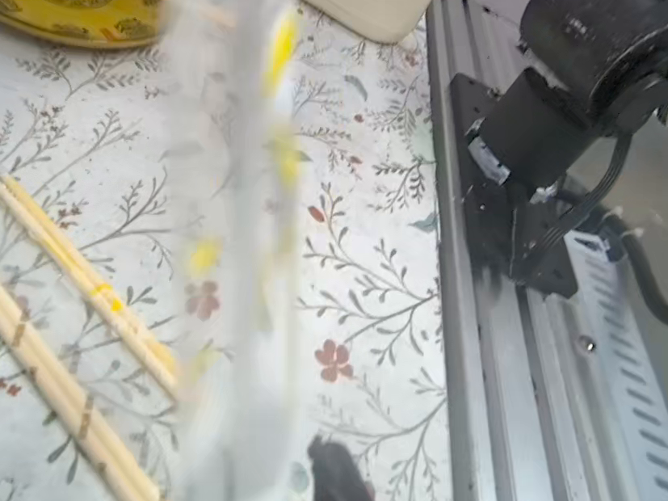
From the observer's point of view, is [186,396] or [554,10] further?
[554,10]

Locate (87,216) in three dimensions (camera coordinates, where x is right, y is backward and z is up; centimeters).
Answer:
(-10.4, -22.1, 1.4)

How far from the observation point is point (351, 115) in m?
0.366

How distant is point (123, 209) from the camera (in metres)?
0.231

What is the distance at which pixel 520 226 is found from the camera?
13.86 inches

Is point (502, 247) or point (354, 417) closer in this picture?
point (354, 417)

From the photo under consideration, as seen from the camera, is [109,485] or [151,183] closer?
[109,485]

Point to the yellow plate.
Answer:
[54, 12]

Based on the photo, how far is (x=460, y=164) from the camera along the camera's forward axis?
0.390 meters

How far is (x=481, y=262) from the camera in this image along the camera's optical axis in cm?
33.5

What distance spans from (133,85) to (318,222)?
0.123m

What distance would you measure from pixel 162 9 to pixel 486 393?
0.927 feet

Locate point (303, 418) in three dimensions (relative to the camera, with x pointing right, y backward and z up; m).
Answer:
(-0.013, -0.222, -0.059)

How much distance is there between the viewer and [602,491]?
0.894 feet

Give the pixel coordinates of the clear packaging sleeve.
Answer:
(234,230)

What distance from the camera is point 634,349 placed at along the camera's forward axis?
1.145 ft

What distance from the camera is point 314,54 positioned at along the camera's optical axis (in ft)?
1.279

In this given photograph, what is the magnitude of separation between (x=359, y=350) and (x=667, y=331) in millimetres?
236

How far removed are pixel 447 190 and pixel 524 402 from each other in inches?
5.31
